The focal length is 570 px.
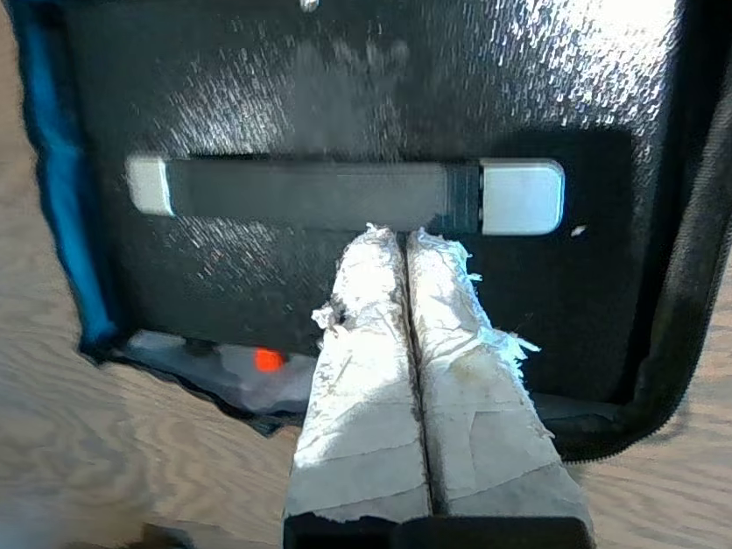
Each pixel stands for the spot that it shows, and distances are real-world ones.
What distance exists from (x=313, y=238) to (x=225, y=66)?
0.082m

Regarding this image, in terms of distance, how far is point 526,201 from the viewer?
20.9cm

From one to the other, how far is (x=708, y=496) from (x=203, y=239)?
14.12 inches

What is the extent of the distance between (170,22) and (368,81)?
0.094 m

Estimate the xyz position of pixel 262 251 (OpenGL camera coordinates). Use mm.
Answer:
(-47, 10, -257)

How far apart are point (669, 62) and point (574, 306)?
90 mm

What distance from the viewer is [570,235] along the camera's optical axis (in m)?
0.212

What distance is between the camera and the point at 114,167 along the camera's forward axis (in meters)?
0.274

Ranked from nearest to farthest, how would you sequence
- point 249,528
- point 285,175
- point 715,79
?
point 715,79 < point 285,175 < point 249,528

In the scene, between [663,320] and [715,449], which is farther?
[715,449]

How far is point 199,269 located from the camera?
273 millimetres

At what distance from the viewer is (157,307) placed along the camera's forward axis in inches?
11.45

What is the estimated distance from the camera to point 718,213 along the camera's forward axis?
0.611ft

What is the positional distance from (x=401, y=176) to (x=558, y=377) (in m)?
0.103

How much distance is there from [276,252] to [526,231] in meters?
0.109

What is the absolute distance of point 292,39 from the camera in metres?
0.228

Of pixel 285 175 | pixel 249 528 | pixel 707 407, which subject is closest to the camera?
pixel 285 175

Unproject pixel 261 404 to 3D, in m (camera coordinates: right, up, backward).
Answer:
(-0.053, -0.066, -0.283)

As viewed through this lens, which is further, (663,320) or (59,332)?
(59,332)

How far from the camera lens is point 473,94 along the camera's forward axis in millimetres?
210

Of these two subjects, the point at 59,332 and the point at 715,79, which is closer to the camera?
the point at 715,79

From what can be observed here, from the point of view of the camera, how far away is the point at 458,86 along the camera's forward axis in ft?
0.693

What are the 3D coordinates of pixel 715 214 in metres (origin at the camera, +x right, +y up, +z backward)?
(0.114, 0.020, -0.187)
